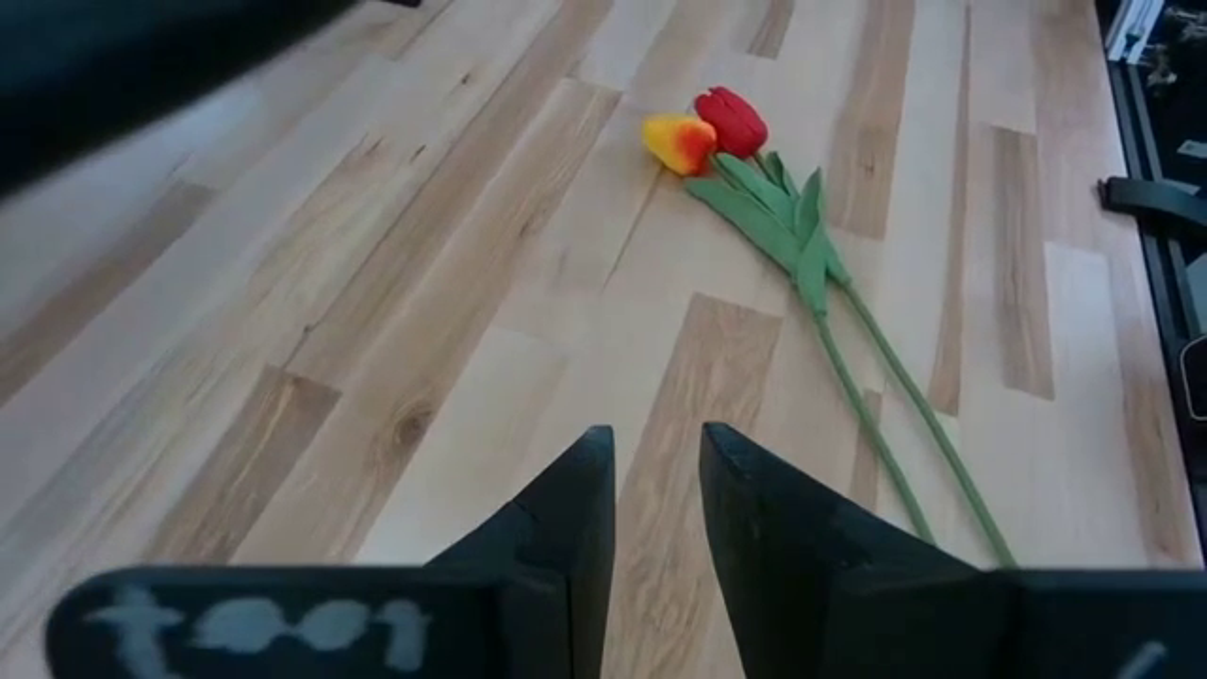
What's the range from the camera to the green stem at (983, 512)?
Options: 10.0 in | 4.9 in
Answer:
10.0 in
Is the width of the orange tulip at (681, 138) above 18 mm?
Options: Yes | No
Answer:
Yes
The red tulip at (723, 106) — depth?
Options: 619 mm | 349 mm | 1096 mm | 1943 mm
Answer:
349 mm
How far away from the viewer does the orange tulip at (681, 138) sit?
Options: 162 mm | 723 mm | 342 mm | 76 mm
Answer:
342 mm
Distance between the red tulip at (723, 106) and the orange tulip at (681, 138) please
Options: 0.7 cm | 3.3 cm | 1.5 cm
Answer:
3.3 cm
